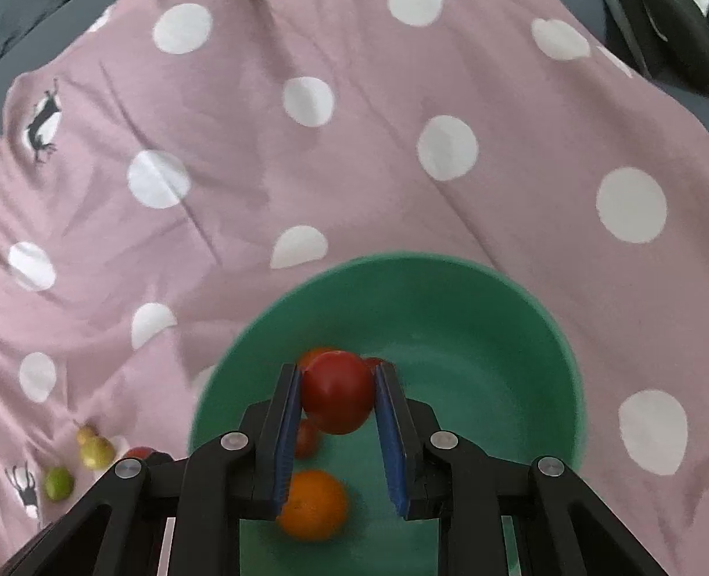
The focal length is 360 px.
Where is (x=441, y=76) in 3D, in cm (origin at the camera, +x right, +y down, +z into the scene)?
(9.4, -22.0, 32.0)

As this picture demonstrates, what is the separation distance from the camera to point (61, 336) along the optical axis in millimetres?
346

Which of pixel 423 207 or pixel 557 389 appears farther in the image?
pixel 423 207

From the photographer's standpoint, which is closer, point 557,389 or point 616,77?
point 557,389

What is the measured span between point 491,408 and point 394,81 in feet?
1.091

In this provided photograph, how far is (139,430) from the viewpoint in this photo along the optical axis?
298mm

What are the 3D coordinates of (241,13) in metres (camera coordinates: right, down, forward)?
(-0.127, -0.317, 0.309)

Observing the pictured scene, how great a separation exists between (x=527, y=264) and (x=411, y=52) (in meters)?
0.254

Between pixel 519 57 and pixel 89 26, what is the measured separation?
1.764 feet

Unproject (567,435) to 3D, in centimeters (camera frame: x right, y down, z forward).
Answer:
(9.0, 6.2, 12.3)

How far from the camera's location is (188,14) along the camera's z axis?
0.274 m

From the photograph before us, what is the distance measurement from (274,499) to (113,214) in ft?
1.231

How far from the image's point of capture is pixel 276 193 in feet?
1.300

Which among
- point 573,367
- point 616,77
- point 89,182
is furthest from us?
point 89,182

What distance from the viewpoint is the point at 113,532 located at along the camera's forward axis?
0.043 metres

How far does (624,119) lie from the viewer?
227mm

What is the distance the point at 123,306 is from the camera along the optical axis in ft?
1.214

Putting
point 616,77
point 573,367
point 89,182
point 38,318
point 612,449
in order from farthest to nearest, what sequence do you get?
point 38,318 > point 89,182 > point 616,77 > point 612,449 > point 573,367

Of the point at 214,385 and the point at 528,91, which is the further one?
the point at 528,91

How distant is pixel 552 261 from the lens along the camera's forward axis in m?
0.274

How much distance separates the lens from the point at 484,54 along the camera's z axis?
0.965ft

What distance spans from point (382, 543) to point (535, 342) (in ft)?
0.476

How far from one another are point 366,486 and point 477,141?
0.312 metres
